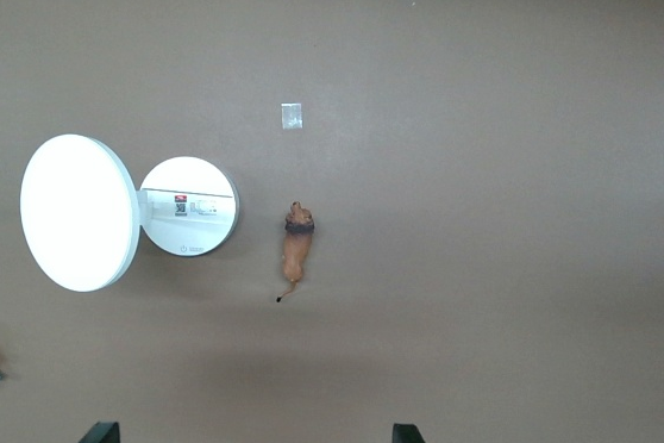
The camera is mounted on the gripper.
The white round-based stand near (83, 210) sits 245 mm from the gripper's fingertips.
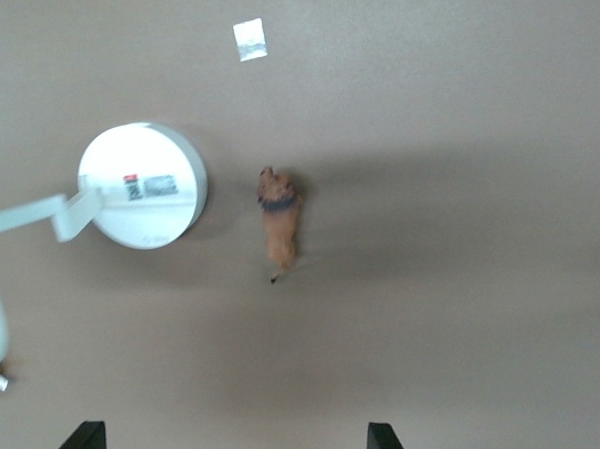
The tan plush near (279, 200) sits 232 mm from the gripper's fingertips.
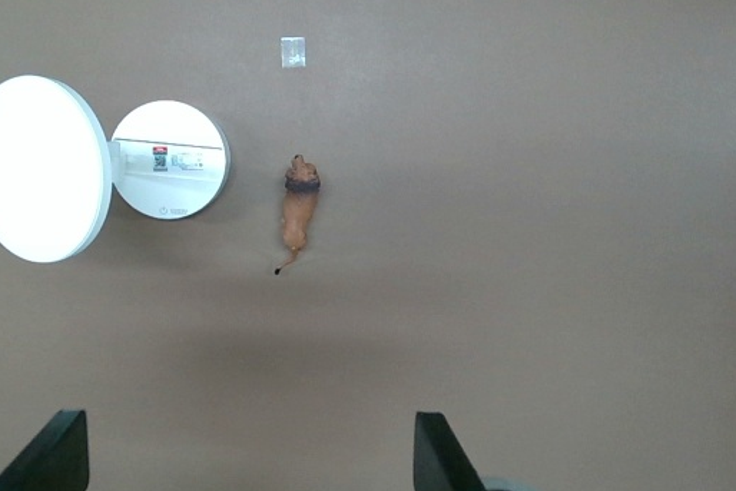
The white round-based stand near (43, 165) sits 245 mm from the gripper's fingertips.
